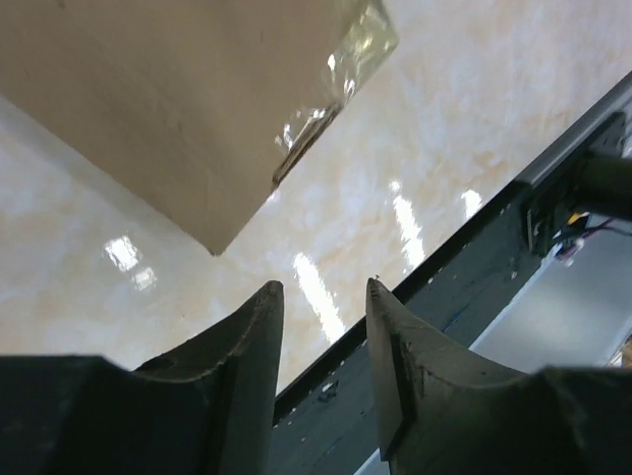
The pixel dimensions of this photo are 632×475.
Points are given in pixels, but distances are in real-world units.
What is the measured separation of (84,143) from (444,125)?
0.229m

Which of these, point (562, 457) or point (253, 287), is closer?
point (562, 457)

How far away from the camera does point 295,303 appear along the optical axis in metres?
0.249

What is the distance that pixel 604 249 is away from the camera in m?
0.560

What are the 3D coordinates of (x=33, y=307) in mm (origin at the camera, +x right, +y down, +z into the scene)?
(-116, 29, 163)

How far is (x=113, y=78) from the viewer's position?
0.417 feet

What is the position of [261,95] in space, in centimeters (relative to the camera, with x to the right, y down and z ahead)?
(-2.2, -5.6, 15.8)

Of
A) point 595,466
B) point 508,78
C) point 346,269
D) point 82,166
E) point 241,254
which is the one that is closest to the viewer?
point 595,466

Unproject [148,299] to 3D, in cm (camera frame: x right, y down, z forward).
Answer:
(-8.1, 3.0, 19.1)

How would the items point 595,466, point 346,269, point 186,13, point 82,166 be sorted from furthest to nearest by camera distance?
point 346,269
point 82,166
point 186,13
point 595,466

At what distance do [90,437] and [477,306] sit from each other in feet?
1.276

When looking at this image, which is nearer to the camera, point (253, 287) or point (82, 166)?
point (82, 166)

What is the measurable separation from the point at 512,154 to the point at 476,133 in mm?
63

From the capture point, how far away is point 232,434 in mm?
71

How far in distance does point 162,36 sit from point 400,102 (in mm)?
157

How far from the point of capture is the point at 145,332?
195mm

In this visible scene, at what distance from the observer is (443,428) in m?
0.055

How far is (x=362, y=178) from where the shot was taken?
249 millimetres

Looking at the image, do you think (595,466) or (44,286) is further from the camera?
(44,286)

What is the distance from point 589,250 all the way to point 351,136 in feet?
1.527

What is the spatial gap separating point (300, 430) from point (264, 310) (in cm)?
21.3

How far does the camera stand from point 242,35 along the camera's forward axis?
0.482ft

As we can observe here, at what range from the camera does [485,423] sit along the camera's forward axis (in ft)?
0.148
